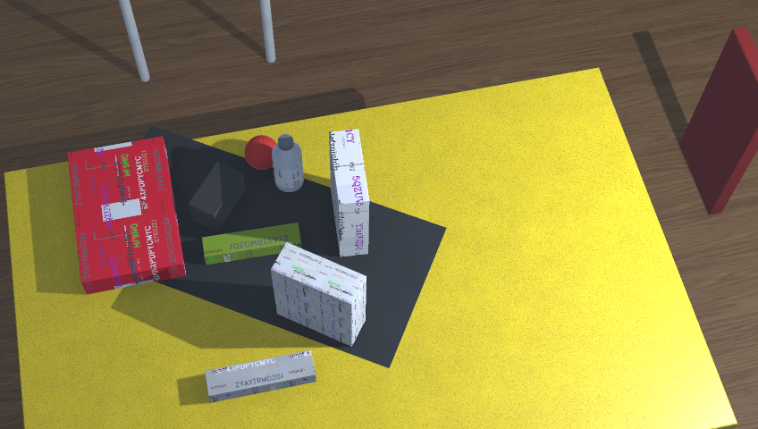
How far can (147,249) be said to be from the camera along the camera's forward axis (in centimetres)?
215.8

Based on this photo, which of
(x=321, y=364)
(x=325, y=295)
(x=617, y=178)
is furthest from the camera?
(x=617, y=178)

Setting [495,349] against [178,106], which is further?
[178,106]

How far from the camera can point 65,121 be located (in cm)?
333.5

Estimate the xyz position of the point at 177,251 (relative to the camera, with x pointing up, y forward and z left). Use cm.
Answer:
(-7.0, 215.7, 38.1)

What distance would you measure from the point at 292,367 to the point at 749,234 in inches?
65.23

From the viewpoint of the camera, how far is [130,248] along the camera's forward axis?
215.8 centimetres

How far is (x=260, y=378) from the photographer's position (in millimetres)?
2056

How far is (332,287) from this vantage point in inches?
77.75

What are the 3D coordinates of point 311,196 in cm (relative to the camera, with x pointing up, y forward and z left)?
(3.7, 228.2, 13.5)

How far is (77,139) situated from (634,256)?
5.799ft

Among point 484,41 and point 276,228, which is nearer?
point 276,228

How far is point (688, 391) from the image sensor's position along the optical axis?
2097 millimetres

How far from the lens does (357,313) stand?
2.043 metres

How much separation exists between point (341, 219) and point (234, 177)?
267mm

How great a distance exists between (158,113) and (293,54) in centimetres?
44.6

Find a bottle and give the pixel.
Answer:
[287, 164]

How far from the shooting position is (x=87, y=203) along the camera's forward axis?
7.231ft
